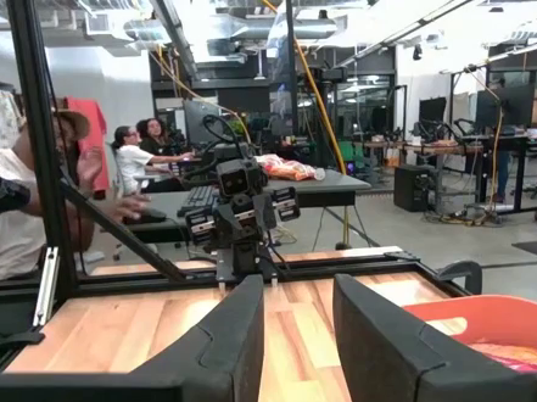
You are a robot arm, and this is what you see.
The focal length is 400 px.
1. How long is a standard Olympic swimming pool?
50 metres
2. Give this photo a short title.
Robot Workstation in a Busy Lab
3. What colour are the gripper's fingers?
Black
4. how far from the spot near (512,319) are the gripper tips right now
41.9 cm.
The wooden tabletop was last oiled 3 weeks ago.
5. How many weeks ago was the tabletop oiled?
The tabletop was last oiled 3 weeks ago.
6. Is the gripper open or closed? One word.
Open
